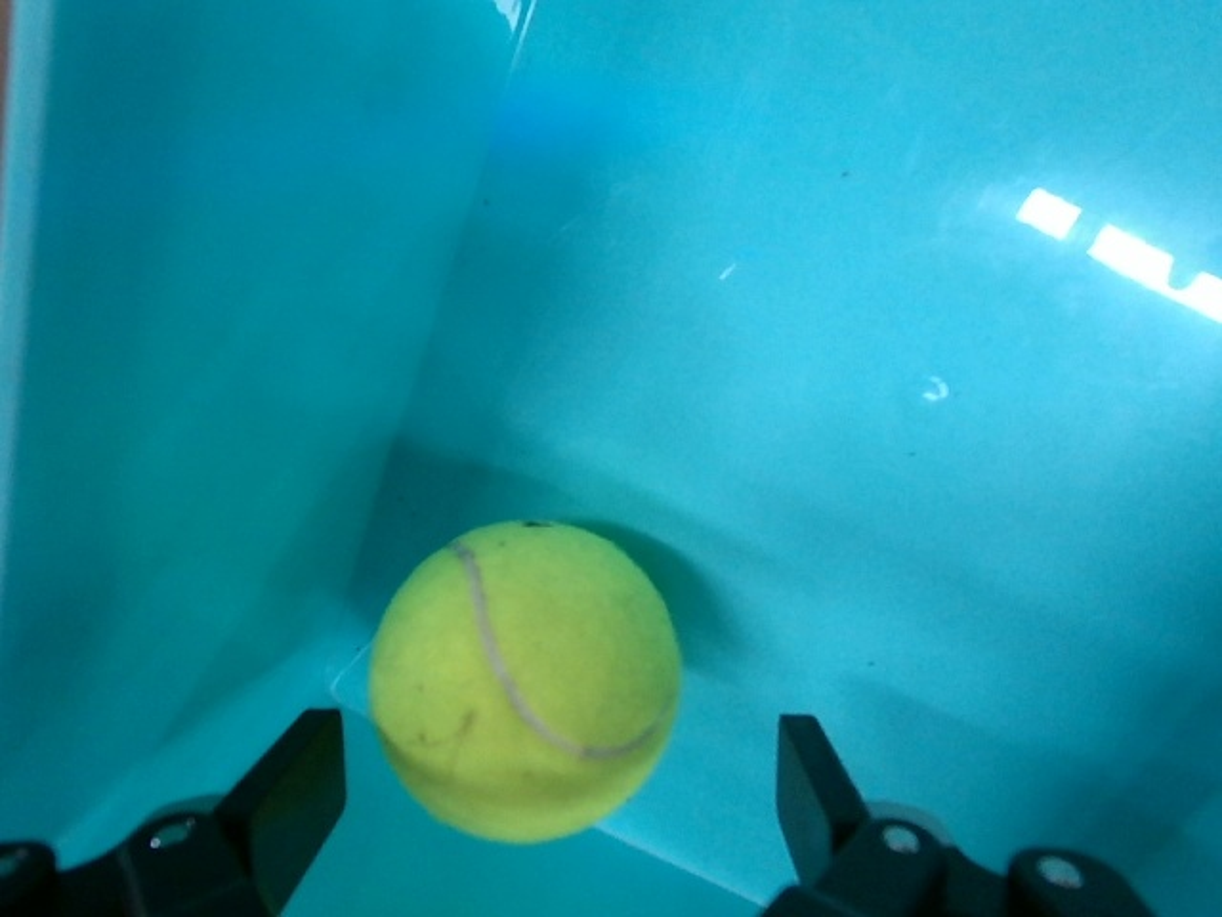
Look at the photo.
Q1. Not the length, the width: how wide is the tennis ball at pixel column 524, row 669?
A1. 6.4 centimeters

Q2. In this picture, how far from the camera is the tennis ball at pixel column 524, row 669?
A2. 14.0 centimeters

